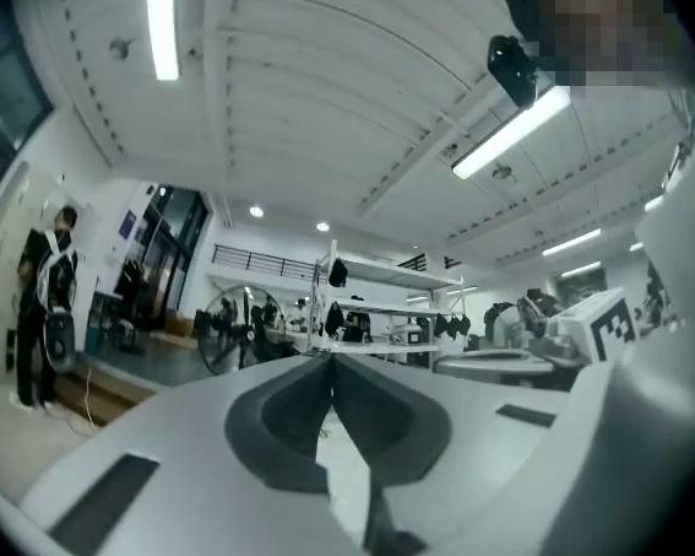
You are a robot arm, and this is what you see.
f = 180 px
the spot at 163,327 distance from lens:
3.68 m.
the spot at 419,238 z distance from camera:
3.07 m.
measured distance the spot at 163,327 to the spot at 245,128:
5.54 m.
